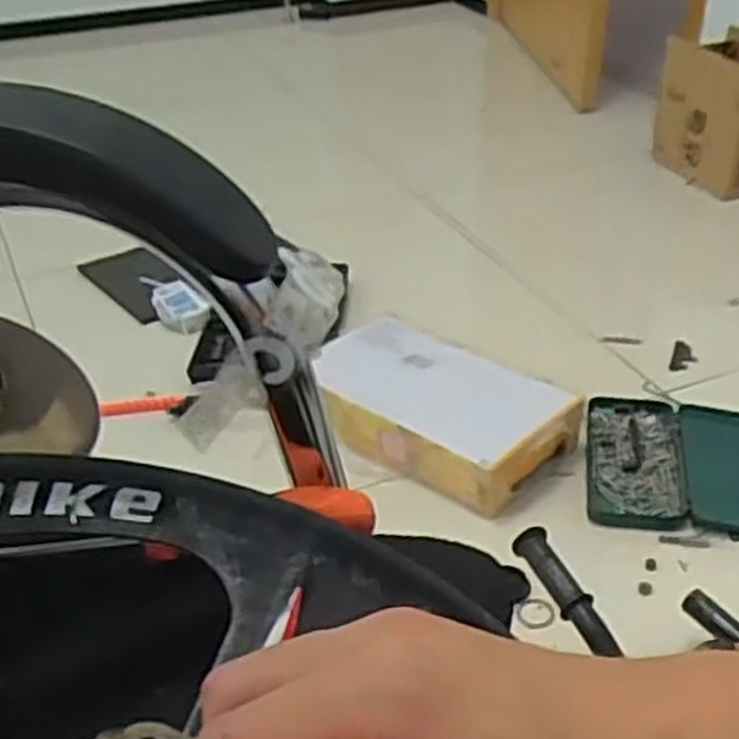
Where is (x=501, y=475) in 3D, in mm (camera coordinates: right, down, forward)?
(161, 130, 1133)

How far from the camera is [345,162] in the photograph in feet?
6.30

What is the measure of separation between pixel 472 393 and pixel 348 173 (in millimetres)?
753

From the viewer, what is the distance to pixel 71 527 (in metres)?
0.36

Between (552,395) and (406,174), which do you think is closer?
(552,395)

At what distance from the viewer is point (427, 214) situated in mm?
1871

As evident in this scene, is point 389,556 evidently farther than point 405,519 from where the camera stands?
No

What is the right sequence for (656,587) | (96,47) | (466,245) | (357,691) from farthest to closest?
1. (96,47)
2. (466,245)
3. (656,587)
4. (357,691)

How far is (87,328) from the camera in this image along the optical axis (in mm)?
1302

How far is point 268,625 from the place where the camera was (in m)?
0.35

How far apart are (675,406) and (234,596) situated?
1.06 metres

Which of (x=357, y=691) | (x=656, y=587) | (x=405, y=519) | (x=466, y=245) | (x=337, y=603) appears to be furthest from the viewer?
(x=466, y=245)

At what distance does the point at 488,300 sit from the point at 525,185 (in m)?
0.46

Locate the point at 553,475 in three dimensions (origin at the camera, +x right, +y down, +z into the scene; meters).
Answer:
(0.241, 0.139, 1.204)

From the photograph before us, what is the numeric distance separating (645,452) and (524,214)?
35.44 inches

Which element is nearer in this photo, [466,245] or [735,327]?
[735,327]

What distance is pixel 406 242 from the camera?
181.1 centimetres

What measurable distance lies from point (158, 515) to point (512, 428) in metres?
0.95

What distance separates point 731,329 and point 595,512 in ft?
1.80

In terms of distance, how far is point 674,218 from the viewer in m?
1.92

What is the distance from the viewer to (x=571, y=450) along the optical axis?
1231 mm

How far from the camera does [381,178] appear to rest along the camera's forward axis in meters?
1.93

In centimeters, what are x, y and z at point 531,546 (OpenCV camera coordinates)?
(14.4, 15.7, 81.3)
